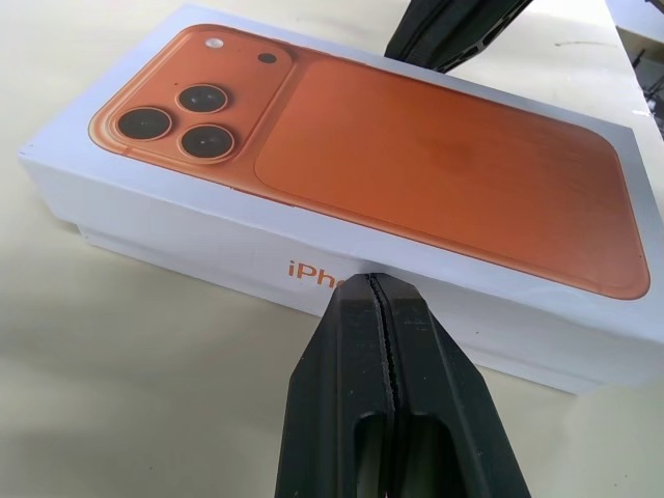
Work out how far the spot at (319, 129) is from the camera's viewpoint. Answer in a sentence.
It's roughly 11.9 cm from the lens.
Hey, which is nearer the camera, the spot at (376, 296) or the spot at (289, 59)? Tell me briefly.
Should be the spot at (376, 296).
Check: the spot at (451, 35) nearer than 20 cm to camera? True or false?
True.
Can you estimate how far the spot at (451, 35) is from the spot at (394, 267)? Tell me briefly.
approx 10.7 cm
